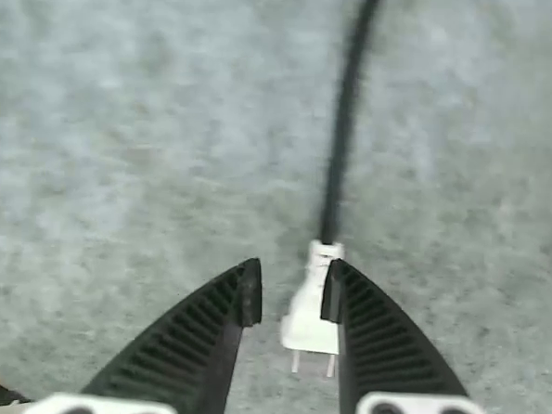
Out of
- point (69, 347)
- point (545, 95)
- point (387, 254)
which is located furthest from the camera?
point (69, 347)

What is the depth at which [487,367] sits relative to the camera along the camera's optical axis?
6.21 inches

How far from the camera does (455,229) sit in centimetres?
13.2

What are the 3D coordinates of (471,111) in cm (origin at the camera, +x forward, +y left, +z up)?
(11.5, -5.5, 2.7)

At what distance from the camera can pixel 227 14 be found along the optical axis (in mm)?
109

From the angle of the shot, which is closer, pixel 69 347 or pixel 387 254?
pixel 387 254

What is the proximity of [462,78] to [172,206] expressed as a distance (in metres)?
0.09

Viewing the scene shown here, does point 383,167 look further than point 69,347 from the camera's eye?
No

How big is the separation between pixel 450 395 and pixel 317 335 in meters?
0.07

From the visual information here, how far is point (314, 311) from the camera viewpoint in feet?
0.48

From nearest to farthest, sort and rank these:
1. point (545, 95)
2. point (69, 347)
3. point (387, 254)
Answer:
point (545, 95) → point (387, 254) → point (69, 347)

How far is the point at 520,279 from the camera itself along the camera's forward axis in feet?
0.46

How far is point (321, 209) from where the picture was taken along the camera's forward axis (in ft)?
0.44

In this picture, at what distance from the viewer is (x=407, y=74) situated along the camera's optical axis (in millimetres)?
112

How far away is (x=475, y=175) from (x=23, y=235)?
5.81 inches

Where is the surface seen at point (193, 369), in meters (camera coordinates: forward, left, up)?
(0.087, 0.017, -0.033)

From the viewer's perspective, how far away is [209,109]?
0.12 meters

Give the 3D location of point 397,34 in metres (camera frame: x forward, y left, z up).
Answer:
(0.108, -0.032, 0.045)

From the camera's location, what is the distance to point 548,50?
10.7cm

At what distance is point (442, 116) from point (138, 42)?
86 mm

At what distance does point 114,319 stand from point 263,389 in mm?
65

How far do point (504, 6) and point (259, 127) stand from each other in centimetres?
7.1
